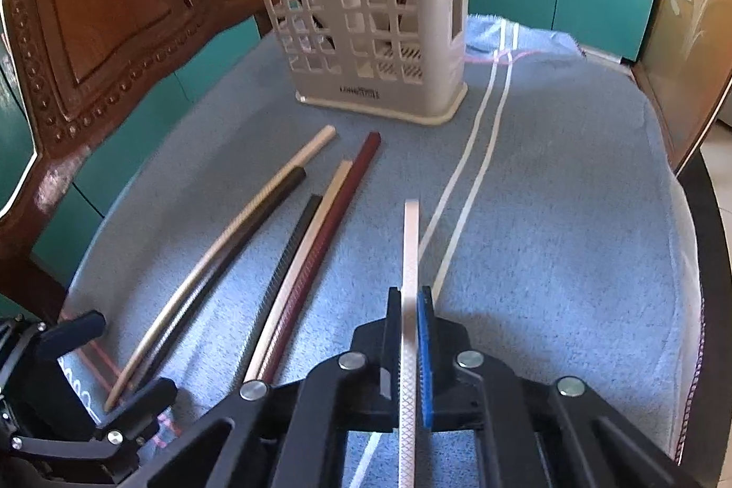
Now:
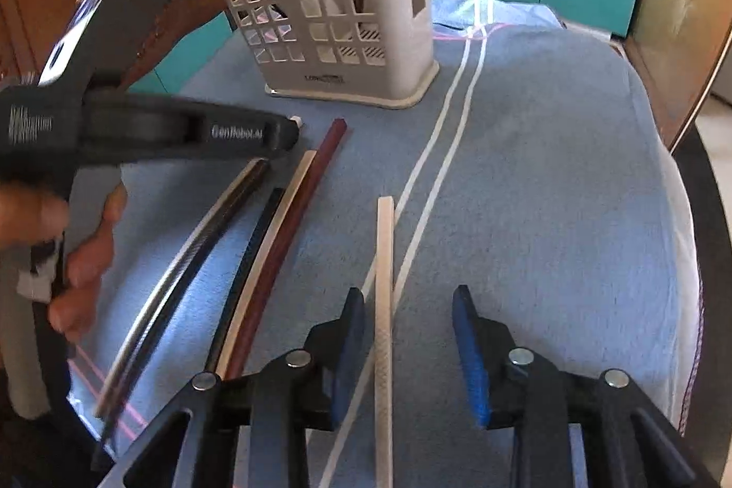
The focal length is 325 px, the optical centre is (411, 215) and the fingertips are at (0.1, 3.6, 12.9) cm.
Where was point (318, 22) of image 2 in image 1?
[360, 37]
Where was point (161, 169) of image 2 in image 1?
[189, 170]
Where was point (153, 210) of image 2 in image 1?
[180, 210]
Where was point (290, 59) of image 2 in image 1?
[327, 70]
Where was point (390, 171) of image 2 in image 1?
[424, 186]
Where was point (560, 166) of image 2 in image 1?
[580, 189]
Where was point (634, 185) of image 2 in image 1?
[646, 209]
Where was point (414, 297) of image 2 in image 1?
[448, 305]
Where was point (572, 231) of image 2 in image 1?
[591, 251]
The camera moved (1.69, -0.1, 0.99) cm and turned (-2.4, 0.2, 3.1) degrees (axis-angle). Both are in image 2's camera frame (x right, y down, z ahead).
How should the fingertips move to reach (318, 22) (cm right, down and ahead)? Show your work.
Match in image 1: (360, 37)
Lens distortion: too large to triangulate
Depth by eye ≈ 16.3 cm
Right of the camera ≈ -5.5 cm
Down from the camera ≈ -11.4 cm
Offset = (right, down, depth) − fingertips = (-5.5, -11.4, 16.3) − (0.1, 3.6, 12.9) = (-5.6, -15.0, 3.4) cm
Is that point where the fingertips would close? no
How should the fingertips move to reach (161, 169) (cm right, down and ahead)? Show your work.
Match in image 1: (189, 170)
Lens distortion: too large to triangulate
Depth by eye ≈ 19.4 cm
Right of the camera ≈ -19.2 cm
Down from the camera ≈ -3.5 cm
Offset = (right, down, depth) − fingertips = (-19.2, -3.5, 19.4) − (0.1, 3.6, 12.9) = (-19.3, -7.1, 6.5) cm
Is that point where the fingertips would close? no
